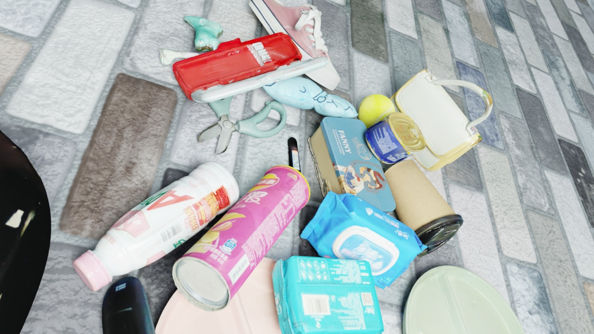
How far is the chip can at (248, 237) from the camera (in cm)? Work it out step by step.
Opposite edges: (185, 298), (306, 179)
Physical size parallel to the image plane: about 20.3 cm
Apparent size = sqrt((306 - 185)^2 + (298 - 179)^2) = 170 px
Focal length: about 430 px
Depth = focal length * physical size / apparent size = 430 * 20.3 / 170 = 51.3 cm
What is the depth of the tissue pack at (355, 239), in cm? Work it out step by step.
Opposite edges: (315, 213), (408, 266)
Physical size parallel to the image plane: about 14.7 cm
Apparent size = sqrt((408 - 315)^2 + (266 - 213)^2) = 107 px
Depth = focal length * physical size / apparent size = 430 * 14.7 / 107 = 59.1 cm
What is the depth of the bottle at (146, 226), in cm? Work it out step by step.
Opposite edges: (80, 277), (233, 175)
Physical size parallel to the image plane: about 21.4 cm
Apparent size = sqrt((233 - 80)^2 + (277 - 175)^2) = 184 px
Depth = focal length * physical size / apparent size = 430 * 21.4 / 184 = 50.0 cm
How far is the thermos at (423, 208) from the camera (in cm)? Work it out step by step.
Opposite edges: (399, 161), (444, 244)
Physical size parallel to the image plane: about 15.0 cm
Apparent size = sqrt((444 - 399)^2 + (244 - 161)^2) = 94 px
Depth = focal length * physical size / apparent size = 430 * 15.0 / 94 = 68.6 cm
